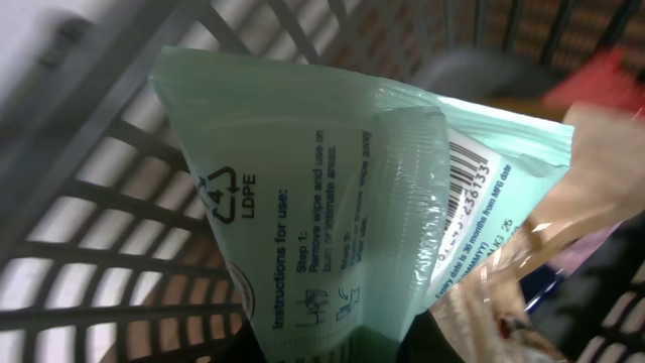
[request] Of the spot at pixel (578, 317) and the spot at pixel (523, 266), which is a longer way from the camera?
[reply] The spot at pixel (578, 317)
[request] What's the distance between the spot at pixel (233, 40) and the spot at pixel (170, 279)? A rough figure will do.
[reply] 16cm
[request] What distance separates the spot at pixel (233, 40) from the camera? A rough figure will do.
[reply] 18cm
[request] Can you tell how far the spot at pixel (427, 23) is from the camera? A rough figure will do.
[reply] 29cm
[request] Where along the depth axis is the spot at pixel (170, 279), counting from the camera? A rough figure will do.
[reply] 23cm
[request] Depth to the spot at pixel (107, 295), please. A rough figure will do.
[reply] 19cm
